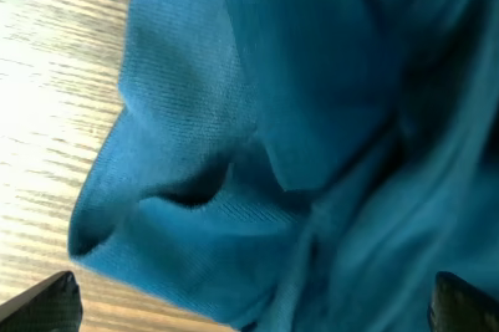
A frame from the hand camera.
In the gripper's frame, what is the left/right and up/down move toward the shirt at column 359, row 137? Measure in cm. Format: JSON Positive means right and up.

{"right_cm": 3.9, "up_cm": 0.9}

Question for the scene: gripper goes 3 cm ahead in its facing direction — is the shirt at column 359, row 137 still beyond it? Format: JSON

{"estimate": true}

